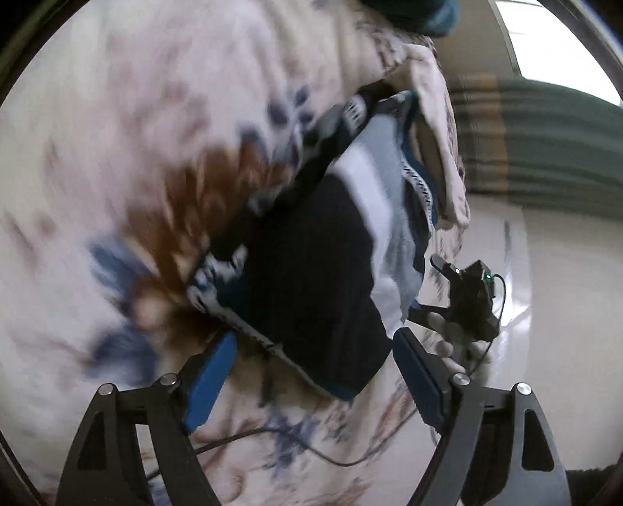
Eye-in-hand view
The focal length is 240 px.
The floral blanket seen at <115, 174>: more than 0.05 m from the lens or not? yes
Say the depth of point <431, 419>. A rough figure will do. Tell me briefly. 0.06 m, roughly.
Pick the farther one: point <456, 241> or point <477, 401>. Tell me briefly. Probably point <456, 241>.
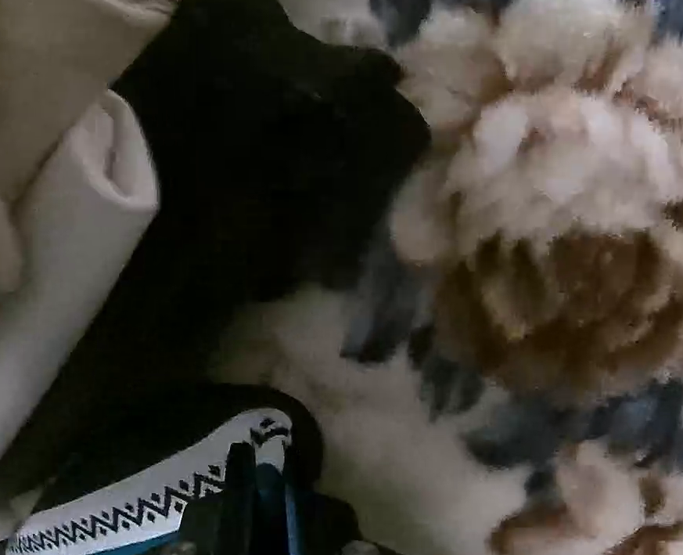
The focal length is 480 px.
Point <292, 403>: more than 0.054 m from the lens or not? yes
Say the depth of the patterned sock seen at <131, 518>. A rough figure will do. Tell me briefly. 0.10 m, roughly.
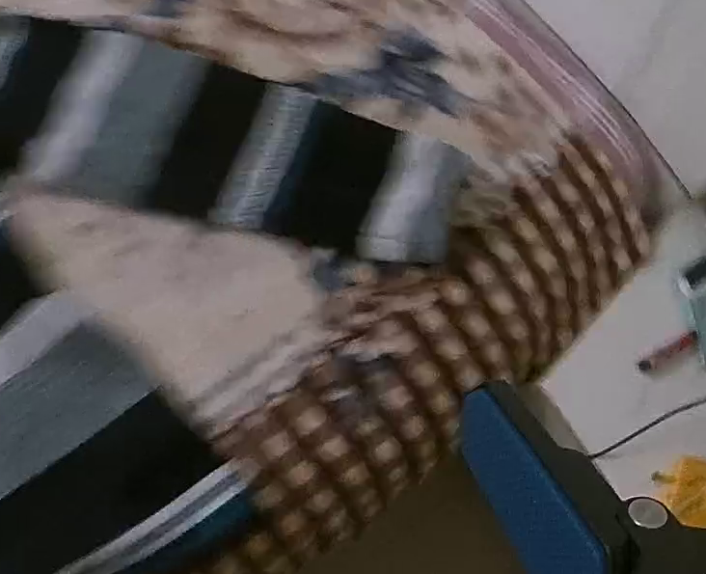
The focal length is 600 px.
Point <303, 96>: more than 0.2 m from the lens or not? yes
Say the depth of point <259, 501>. A rough figure will do. Tell me briefly. 0.39 m, roughly.
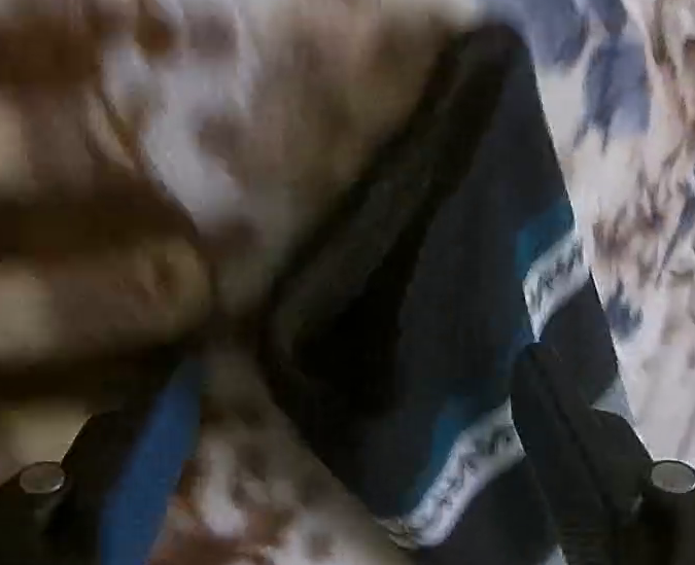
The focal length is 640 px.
Point <336, 267>: more than 0.05 m from the lens or not? yes
Say the depth of point <138, 83>. A rough figure will do. Tell me briefly. 0.10 m, roughly.
